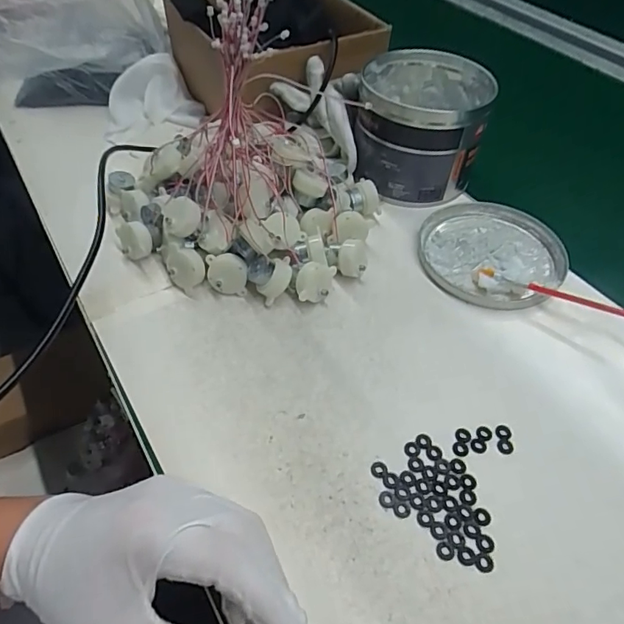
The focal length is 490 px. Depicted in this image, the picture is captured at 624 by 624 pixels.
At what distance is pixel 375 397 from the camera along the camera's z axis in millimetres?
351

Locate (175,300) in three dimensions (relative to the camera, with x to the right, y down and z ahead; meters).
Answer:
(-0.114, -0.009, 0.408)

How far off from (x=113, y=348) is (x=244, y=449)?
0.13 m

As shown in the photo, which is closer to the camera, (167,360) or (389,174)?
(167,360)

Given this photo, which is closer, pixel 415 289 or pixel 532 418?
pixel 532 418

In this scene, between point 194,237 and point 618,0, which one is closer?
point 194,237

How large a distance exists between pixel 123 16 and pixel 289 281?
414mm

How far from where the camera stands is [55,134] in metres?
0.57

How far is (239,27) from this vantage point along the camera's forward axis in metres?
0.33

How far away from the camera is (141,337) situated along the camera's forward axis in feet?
1.25

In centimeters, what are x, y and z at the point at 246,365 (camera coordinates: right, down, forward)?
(-4.9, 4.0, 36.9)

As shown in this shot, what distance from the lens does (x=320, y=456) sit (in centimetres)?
32.3

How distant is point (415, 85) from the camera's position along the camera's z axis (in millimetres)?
525

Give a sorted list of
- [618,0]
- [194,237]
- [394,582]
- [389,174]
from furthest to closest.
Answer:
[618,0]
[389,174]
[194,237]
[394,582]

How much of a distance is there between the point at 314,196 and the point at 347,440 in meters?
0.23

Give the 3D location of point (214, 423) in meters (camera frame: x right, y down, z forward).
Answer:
(-0.068, 0.077, 0.338)

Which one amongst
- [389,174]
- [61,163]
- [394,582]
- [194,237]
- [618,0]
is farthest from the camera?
[618,0]

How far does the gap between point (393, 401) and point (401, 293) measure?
10.7 cm

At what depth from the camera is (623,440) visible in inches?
13.42

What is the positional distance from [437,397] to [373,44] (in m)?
0.39

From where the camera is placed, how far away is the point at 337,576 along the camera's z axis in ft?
0.90

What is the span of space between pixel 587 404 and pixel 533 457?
0.214 feet

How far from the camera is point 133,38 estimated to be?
57.7 centimetres
